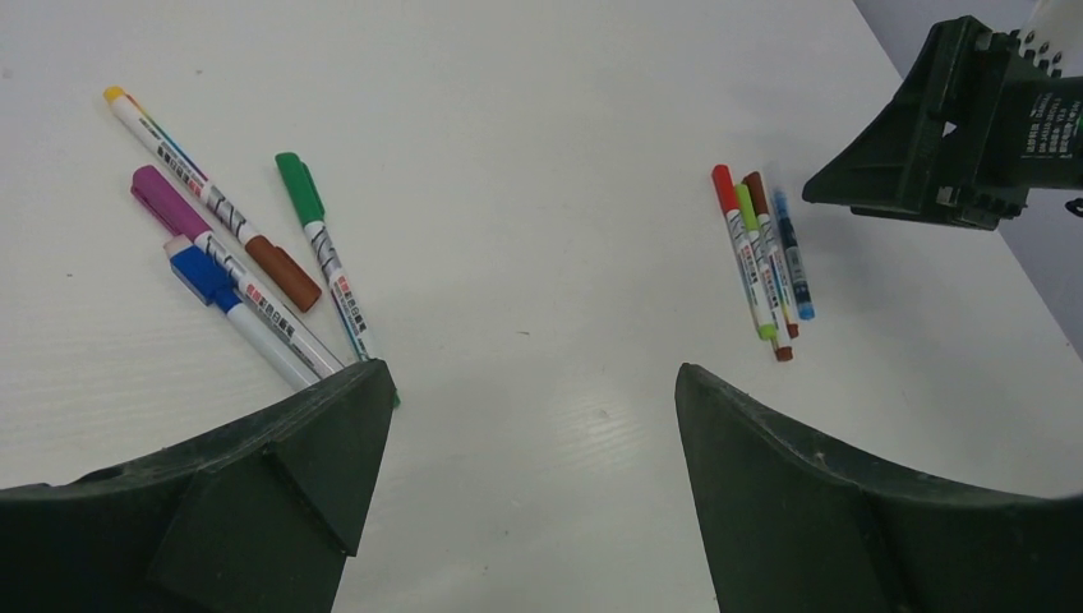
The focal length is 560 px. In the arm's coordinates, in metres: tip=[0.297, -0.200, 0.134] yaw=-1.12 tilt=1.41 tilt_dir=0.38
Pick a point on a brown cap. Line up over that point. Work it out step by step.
Brown cap: at (272, 258)
Going straight down, the gripper lands at: (430, 472)
Gap right in the picture ≈ -0.087 m
Gap up in the picture ≈ 0.085 m
Picture right, in the arm's axes = (cos(yaw), sin(yaw)) = (cos(-1.12), sin(-1.12)) = (0.436, -0.900)
Picture up, in the arm's axes = (-sin(yaw), cos(yaw)) = (0.900, 0.436)
Move = gap right · picture right + gap up · picture up = -0.087 · (0.436, -0.900) + 0.085 · (0.900, 0.436) = (0.039, 0.115) m
Goal = tip + move = (0.297, -0.200) + (0.039, 0.115) = (0.336, -0.085) m
Length of the move = √(0.039² + 0.115²) = 0.121 m
Lined up before moving (within 0.02 m)? 0.121 ≥ 0.02, so no
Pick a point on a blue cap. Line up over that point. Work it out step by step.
Blue cap: at (197, 271)
Going straight down, the gripper lands at: (430, 472)
Gap right in the picture ≈ -0.113 m
Gap up in the picture ≈ 0.071 m
Picture right, in the arm's axes = (cos(yaw), sin(yaw)) = (cos(-1.12), sin(-1.12)) = (0.436, -0.900)
Picture up, in the arm's axes = (-sin(yaw), cos(yaw)) = (0.900, 0.436)
Move = gap right · picture right + gap up · picture up = -0.113 · (0.436, -0.900) + 0.071 · (0.900, 0.436) = (0.015, 0.133) m
Goal = tip + move = (0.297, -0.200) + (0.015, 0.133) = (0.312, -0.067) m
Length of the move = √(0.015² + 0.133²) = 0.134 m
Lined up before moving (within 0.02 m)? 0.134 ≥ 0.02, so no
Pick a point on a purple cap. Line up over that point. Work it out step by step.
Purple cap: at (167, 204)
Going straight down, the gripper lands at: (430, 472)
Gap right in the picture ≈ -0.134 m
Gap up in the picture ≈ 0.100 m
Picture right, in the arm's axes = (cos(yaw), sin(yaw)) = (cos(-1.12), sin(-1.12)) = (0.436, -0.900)
Picture up, in the arm's axes = (-sin(yaw), cos(yaw)) = (0.900, 0.436)
Move = gap right · picture right + gap up · picture up = -0.134 · (0.436, -0.900) + 0.100 · (0.900, 0.436) = (0.032, 0.164) m
Goal = tip + move = (0.297, -0.200) + (0.032, 0.164) = (0.329, -0.036) m
Length of the move = √(0.032² + 0.164²) = 0.167 m
Lined up before moving (within 0.02 m)? 0.167 ≥ 0.02, so no
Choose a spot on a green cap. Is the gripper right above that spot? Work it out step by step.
Green cap: at (291, 166)
Going straight down, the gripper lands at: (430, 472)
Gap right in the picture ≈ -0.090 m
Gap up in the picture ≈ 0.138 m
Picture right, in the arm's axes = (cos(yaw), sin(yaw)) = (cos(-1.12), sin(-1.12)) = (0.436, -0.900)
Picture up, in the arm's axes = (-sin(yaw), cos(yaw)) = (0.900, 0.436)
Move = gap right · picture right + gap up · picture up = -0.090 · (0.436, -0.900) + 0.138 · (0.900, 0.436) = (0.085, 0.141) m
Goal = tip + move = (0.297, -0.200) + (0.085, 0.141) = (0.382, -0.059) m
Length of the move = √(0.085² + 0.141²) = 0.165 m
Lined up (within 0.02 m)? 0.165 ≥ 0.02, so no
